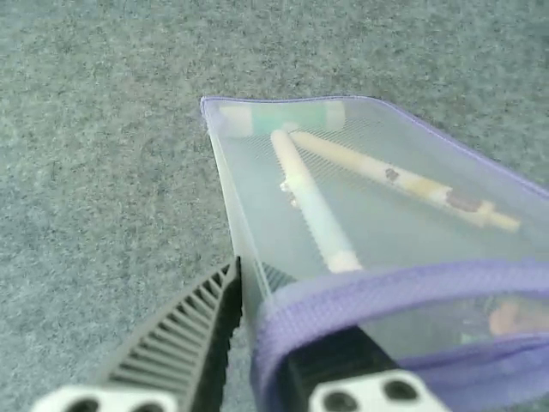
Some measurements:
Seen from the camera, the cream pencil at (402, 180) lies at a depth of twenty-four centimetres.
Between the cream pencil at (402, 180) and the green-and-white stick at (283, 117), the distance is nine centimetres.
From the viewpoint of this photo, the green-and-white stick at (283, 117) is twenty-six centimetres away.
